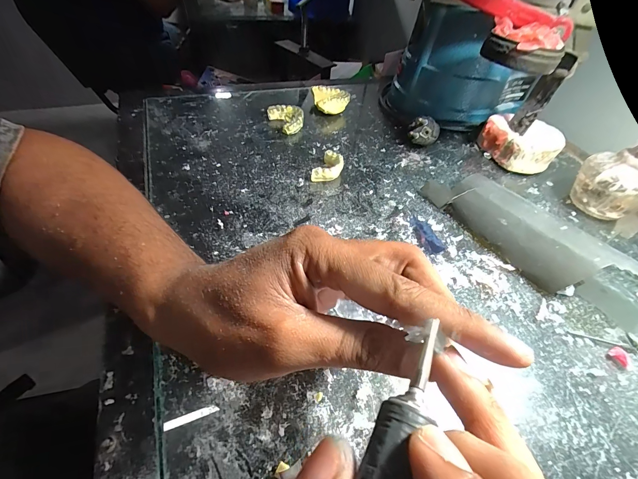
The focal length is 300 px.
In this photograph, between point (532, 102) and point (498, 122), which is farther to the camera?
point (498, 122)

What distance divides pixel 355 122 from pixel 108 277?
1.249 feet

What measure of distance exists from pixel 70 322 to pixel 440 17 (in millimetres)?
1292

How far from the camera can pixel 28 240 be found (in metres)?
0.211

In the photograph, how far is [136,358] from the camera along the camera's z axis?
20.4 cm

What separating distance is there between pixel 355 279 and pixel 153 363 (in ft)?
0.539

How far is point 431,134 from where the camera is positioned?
1.281ft

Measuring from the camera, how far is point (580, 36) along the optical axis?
0.350 m

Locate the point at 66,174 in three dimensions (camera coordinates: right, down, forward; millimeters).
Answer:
(-185, -48, 219)

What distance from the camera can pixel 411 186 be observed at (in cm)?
35.1

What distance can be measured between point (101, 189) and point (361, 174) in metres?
0.256

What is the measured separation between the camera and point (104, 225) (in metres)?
0.190

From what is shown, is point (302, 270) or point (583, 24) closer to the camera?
point (302, 270)

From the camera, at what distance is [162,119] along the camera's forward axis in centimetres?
40.4

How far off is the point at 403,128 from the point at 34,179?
411 millimetres

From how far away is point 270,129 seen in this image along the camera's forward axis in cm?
41.4

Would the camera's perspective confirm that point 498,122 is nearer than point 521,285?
No

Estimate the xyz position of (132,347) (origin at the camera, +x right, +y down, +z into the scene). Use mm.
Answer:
(-130, 75, 207)

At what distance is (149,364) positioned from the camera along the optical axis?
20.2cm

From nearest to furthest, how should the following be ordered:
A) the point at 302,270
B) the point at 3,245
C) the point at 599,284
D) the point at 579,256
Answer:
the point at 302,270 < the point at 3,245 < the point at 579,256 < the point at 599,284

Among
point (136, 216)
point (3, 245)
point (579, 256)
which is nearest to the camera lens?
point (136, 216)

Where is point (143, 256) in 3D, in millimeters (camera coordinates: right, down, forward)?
(-100, 10, 170)

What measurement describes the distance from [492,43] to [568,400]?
0.326 metres
